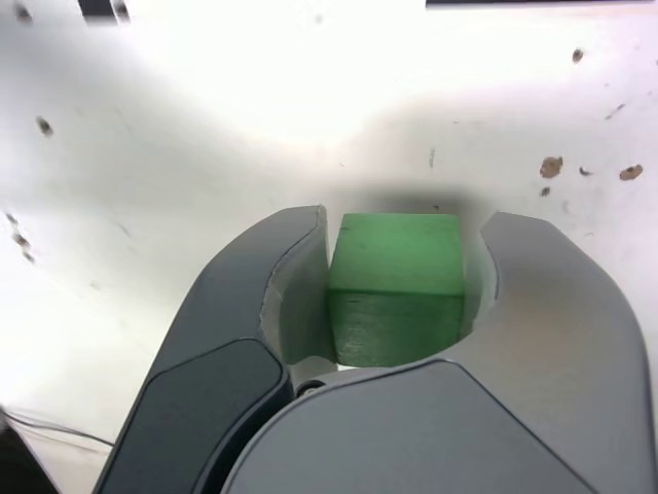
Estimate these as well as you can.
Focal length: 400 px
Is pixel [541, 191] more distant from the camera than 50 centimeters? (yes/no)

No

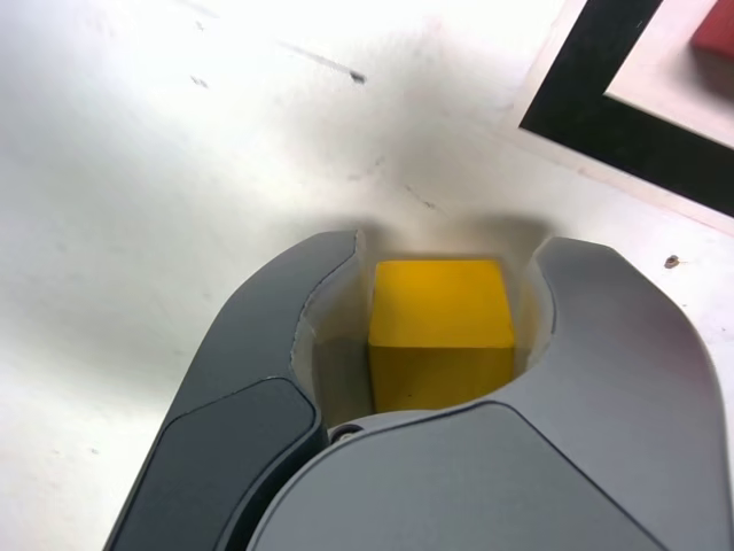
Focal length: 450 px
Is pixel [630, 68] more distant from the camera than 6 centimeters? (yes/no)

Yes

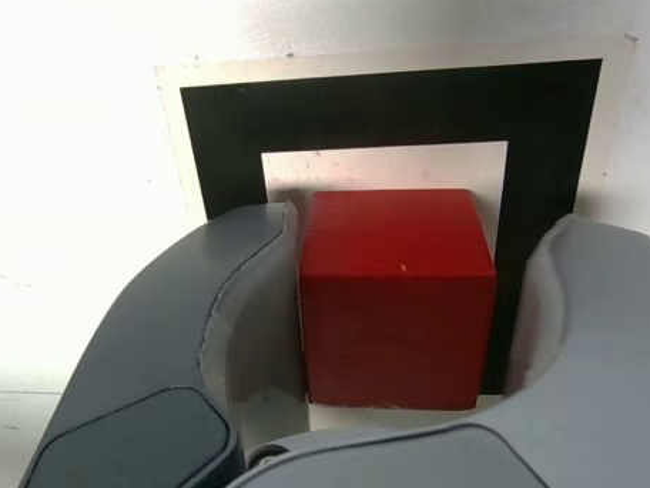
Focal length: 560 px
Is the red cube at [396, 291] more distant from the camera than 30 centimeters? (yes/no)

No

